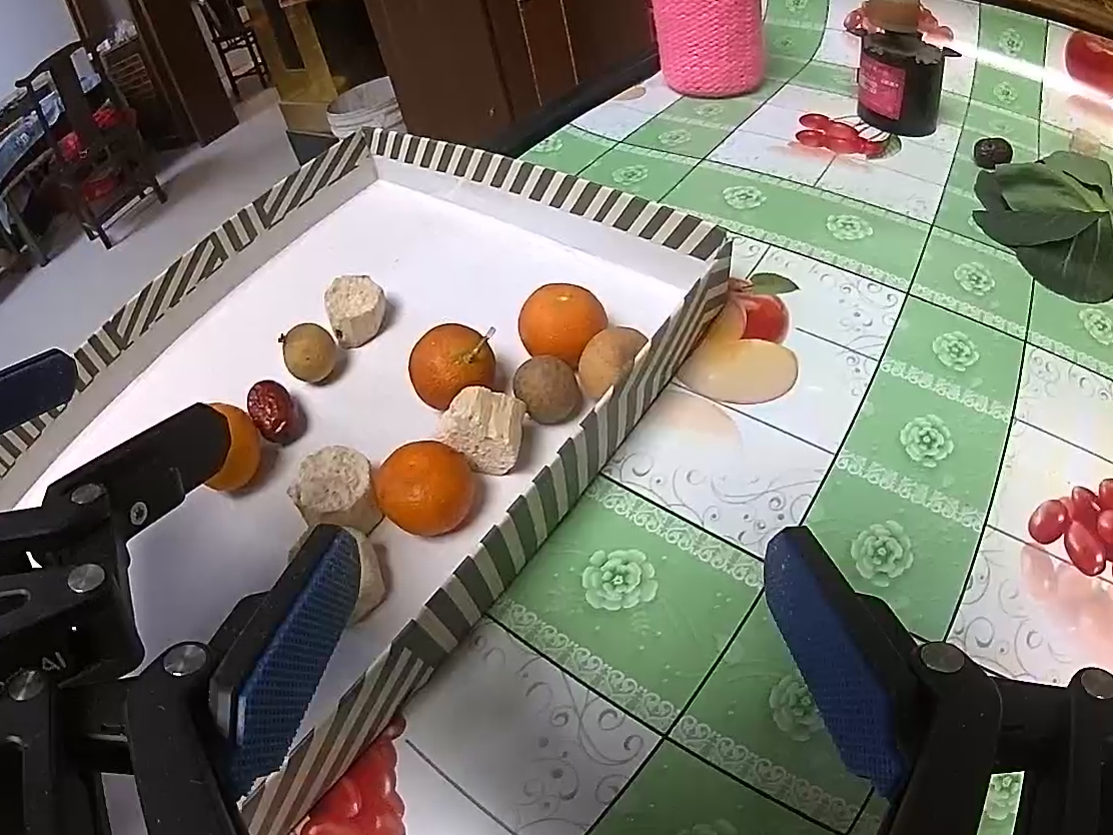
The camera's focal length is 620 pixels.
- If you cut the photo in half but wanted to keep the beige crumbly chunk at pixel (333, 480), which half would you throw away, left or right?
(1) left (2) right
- (2) right
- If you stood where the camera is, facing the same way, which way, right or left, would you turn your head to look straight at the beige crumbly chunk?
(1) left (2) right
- (1) left
